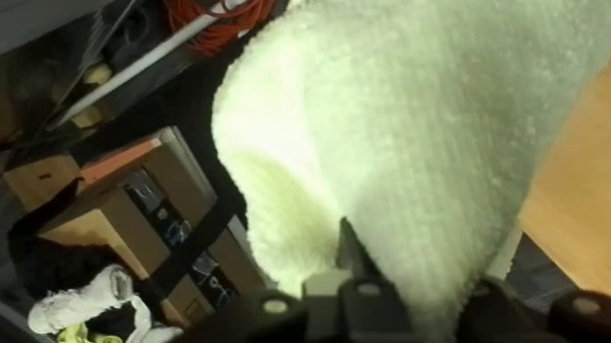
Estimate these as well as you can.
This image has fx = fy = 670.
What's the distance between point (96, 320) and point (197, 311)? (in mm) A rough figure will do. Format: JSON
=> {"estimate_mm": 175}
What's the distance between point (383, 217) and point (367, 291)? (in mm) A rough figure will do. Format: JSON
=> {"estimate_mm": 20}
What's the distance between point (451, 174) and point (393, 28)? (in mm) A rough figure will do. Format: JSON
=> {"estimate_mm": 37}
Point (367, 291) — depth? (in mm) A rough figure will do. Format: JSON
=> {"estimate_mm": 127}
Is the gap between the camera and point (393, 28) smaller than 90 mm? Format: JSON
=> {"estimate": false}
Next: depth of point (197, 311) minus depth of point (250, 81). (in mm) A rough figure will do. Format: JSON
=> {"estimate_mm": 986}
